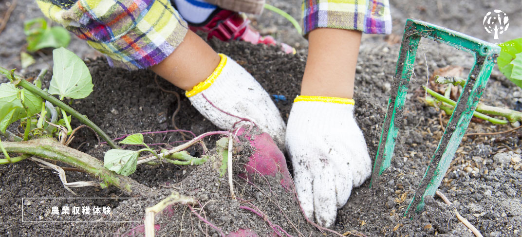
Point column 301, row 173 appears at a camera distance of 43.3 cm.
Of the yellow ribbed glove cuff @ column 325, row 100 and the red footwear @ column 237, row 30, the more remote from the camera is the red footwear.
Taking depth into account, the purple-skinned sweet potato @ column 266, row 157 and the yellow ribbed glove cuff @ column 325, row 100 are 8.8 cm apart.
